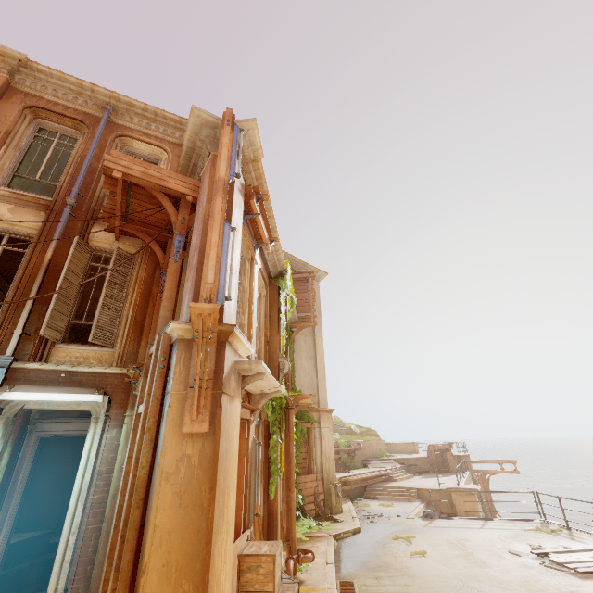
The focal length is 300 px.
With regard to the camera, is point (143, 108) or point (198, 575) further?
point (143, 108)

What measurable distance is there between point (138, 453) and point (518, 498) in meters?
78.1

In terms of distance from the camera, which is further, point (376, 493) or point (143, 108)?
point (376, 493)

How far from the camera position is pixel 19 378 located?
5.80 metres

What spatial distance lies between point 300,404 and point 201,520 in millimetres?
8633

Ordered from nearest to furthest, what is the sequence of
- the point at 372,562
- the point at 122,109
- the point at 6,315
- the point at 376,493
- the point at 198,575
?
the point at 198,575 → the point at 6,315 → the point at 372,562 → the point at 122,109 → the point at 376,493

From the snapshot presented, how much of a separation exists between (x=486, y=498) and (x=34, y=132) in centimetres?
3568

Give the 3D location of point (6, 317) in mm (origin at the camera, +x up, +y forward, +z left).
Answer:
(-441, 6273, 6126)

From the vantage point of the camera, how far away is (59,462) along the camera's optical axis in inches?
447

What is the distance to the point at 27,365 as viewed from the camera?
233 inches

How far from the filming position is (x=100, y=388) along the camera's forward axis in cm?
612

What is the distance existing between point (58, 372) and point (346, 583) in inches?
325

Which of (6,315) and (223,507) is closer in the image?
(223,507)

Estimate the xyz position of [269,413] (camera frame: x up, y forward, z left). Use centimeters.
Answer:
(-331, 837, 77)

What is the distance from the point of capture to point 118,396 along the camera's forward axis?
6.36 metres

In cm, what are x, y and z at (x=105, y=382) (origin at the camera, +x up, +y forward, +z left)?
(-184, 636, 411)

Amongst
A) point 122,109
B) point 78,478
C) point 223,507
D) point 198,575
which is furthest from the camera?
point 122,109

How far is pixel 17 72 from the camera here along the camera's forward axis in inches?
334

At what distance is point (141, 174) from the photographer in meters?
5.98

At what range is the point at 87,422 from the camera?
7.93 m

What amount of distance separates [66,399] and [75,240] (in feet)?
12.3

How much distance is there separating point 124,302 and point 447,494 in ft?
63.3

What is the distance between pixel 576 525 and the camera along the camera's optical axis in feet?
128
